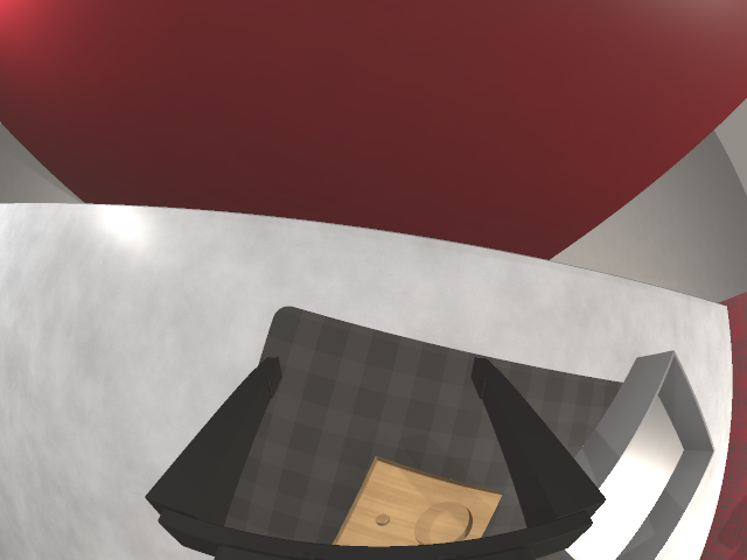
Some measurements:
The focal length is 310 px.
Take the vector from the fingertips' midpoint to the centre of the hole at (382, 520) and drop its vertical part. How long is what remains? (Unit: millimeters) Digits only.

100

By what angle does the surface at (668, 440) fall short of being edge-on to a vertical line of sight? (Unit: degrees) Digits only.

90

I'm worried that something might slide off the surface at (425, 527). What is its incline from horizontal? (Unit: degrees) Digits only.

0

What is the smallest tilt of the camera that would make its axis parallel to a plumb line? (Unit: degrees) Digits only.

19

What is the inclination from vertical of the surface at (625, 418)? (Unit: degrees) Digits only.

0

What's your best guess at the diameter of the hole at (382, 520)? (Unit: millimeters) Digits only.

9

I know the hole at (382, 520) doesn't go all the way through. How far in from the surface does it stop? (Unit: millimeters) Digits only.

4

